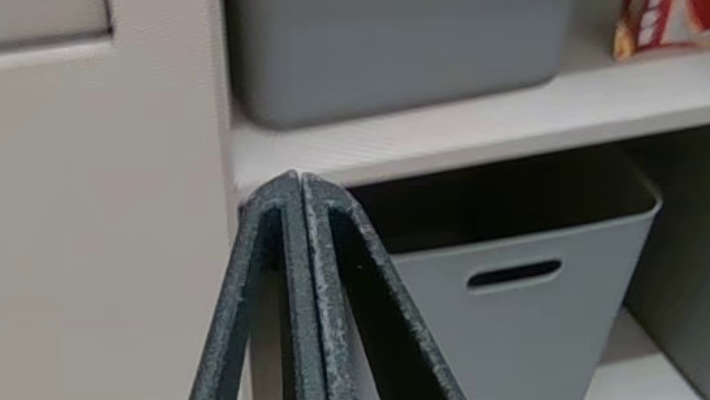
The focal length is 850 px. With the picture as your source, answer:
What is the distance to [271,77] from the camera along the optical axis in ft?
1.853

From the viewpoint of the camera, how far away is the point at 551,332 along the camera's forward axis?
0.770m

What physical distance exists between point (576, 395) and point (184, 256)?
46.6 centimetres

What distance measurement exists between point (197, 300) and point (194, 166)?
4.26 inches

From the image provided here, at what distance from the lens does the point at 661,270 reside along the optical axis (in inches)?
37.90

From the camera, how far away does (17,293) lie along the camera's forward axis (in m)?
0.517

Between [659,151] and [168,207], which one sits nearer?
[168,207]

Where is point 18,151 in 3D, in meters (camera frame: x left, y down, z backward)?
(0.191, -0.028, -0.461)

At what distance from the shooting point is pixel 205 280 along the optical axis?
1.840 feet

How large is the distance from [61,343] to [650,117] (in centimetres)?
43.6

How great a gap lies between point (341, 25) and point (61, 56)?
18.8cm

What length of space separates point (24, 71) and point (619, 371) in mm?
748

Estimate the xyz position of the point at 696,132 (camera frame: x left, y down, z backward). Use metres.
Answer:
(-0.311, -0.062, -0.855)

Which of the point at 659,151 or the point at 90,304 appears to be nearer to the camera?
the point at 90,304

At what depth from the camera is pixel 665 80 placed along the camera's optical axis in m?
0.666

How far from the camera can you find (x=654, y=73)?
2.204 ft

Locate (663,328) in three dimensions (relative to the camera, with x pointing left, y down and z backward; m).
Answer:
(-0.328, 0.141, -0.981)

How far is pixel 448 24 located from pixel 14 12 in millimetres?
282

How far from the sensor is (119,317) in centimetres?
55.6

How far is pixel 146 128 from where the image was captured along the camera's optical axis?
18.95 inches
